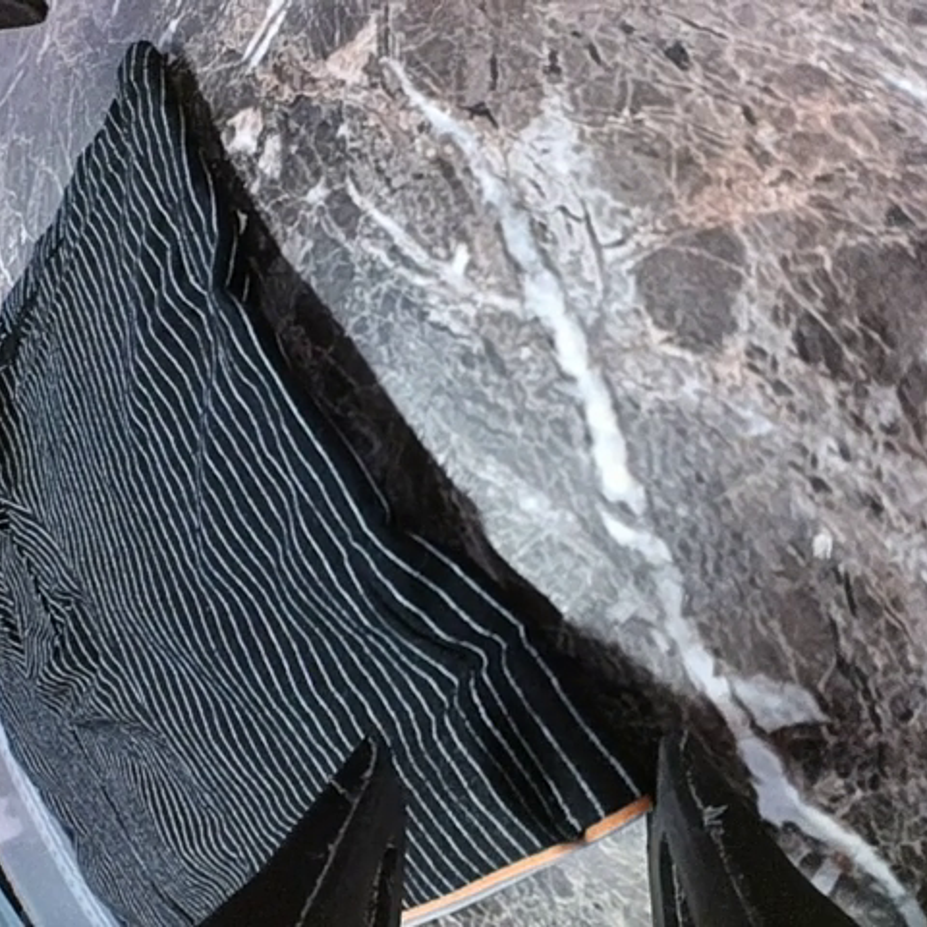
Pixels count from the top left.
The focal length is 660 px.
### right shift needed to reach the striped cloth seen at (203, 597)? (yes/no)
No.

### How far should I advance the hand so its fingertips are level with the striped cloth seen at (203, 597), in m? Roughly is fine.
0.05 m.

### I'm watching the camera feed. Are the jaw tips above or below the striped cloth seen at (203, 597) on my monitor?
Below.

